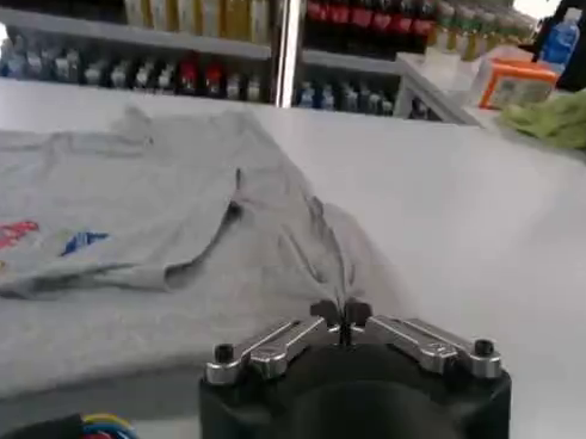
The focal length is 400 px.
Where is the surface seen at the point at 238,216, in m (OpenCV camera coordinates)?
(-0.049, -0.003, 0.369)

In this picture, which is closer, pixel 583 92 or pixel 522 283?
pixel 522 283

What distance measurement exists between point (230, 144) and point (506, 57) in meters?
0.657

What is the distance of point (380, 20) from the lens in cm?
127.1

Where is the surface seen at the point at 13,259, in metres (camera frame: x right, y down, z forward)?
(-0.194, 0.028, 0.293)

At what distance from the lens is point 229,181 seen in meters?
0.409

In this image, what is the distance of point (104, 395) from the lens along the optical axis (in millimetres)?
224

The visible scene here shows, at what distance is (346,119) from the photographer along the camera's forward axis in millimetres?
629

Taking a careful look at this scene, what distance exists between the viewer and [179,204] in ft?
1.215

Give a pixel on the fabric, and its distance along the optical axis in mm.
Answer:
(325, 263), 318 mm

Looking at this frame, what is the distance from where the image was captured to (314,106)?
1434 millimetres

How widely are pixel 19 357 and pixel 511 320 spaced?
13.26 inches

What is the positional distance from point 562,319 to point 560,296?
0.032m

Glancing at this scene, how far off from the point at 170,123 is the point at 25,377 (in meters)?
0.368

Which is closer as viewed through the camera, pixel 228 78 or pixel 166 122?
pixel 166 122

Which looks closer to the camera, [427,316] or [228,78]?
[427,316]

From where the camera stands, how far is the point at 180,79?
1364mm

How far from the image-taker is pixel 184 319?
257 millimetres
